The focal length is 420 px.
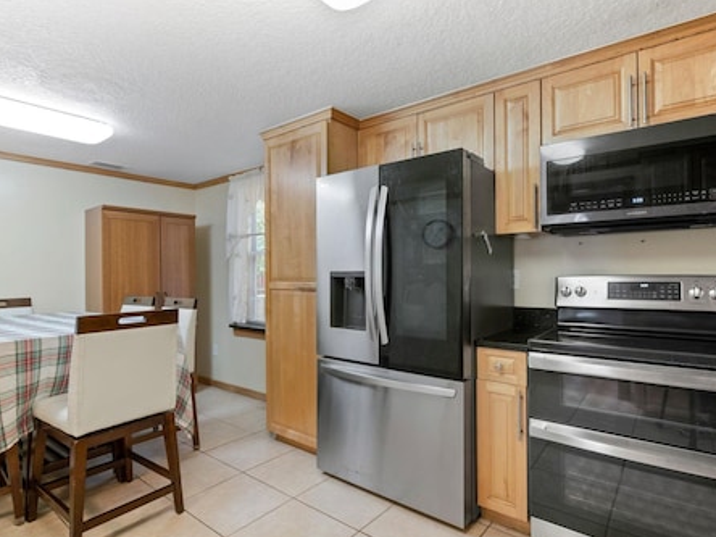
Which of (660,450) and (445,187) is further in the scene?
(445,187)

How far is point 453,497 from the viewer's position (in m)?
2.03

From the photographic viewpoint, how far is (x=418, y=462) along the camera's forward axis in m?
2.14

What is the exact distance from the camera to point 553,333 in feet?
7.19

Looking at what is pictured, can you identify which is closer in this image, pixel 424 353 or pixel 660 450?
pixel 660 450

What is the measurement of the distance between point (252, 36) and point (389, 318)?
149 cm

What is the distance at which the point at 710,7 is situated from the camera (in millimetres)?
1886

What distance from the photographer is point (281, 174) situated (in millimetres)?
2995

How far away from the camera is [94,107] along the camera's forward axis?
2565mm

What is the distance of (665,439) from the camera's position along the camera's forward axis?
1664 mm

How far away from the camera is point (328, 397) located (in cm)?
249

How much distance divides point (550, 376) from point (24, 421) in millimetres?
2484

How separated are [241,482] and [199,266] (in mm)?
2915

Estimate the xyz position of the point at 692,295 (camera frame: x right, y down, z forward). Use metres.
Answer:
(1.47, 0.13, 2.02)

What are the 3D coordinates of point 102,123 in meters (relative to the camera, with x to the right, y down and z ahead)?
(-1.77, -1.00, 2.81)

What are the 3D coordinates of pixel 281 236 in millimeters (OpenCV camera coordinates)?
(-559, -225, 2983)

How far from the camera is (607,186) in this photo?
6.66 ft

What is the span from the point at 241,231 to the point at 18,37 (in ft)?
8.28

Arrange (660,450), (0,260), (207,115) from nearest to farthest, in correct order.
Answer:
(660,450)
(207,115)
(0,260)

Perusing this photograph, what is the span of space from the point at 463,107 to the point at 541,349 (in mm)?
1419

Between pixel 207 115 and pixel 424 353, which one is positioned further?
pixel 207 115

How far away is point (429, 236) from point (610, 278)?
898 millimetres

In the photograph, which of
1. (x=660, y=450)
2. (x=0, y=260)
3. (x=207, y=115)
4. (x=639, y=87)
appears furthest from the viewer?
(x=0, y=260)
